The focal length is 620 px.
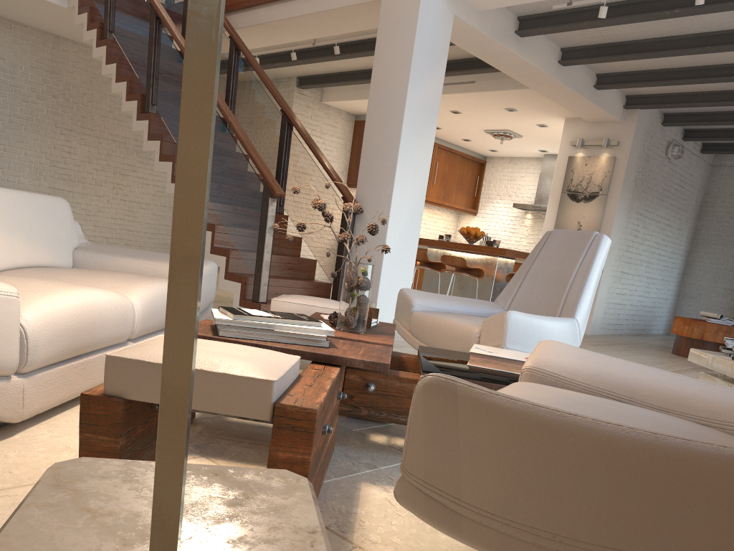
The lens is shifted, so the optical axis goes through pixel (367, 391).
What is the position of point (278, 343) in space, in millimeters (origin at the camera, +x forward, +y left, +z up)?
(2031, 288, 158)

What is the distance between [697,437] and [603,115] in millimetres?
7690

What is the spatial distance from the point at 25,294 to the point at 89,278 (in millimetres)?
763

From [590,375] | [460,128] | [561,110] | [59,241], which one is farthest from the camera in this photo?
[460,128]

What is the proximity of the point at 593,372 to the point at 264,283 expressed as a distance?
3.77 m

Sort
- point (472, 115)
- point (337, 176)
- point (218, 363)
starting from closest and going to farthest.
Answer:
point (218, 363), point (337, 176), point (472, 115)

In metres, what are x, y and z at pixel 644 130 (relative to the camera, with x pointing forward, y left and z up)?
(8.16, -3.63, 3.42)

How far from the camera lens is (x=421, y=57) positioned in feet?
16.9

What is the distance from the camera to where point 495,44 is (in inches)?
232

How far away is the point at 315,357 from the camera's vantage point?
197cm

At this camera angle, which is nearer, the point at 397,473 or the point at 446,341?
the point at 397,473

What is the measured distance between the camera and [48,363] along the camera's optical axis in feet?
6.71

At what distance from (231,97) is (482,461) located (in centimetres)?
671

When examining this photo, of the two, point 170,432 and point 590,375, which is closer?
point 170,432

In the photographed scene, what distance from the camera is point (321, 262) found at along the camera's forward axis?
5914mm

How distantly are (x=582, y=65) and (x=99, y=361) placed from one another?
672 cm

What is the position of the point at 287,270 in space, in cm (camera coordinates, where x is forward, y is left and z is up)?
(580, 74, 113)

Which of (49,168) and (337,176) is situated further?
(49,168)

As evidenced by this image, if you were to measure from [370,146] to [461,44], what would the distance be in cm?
160

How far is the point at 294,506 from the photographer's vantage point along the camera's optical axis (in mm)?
507

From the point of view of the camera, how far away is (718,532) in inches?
37.0

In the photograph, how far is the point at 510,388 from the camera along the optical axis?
1599mm

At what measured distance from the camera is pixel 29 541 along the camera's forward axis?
399mm
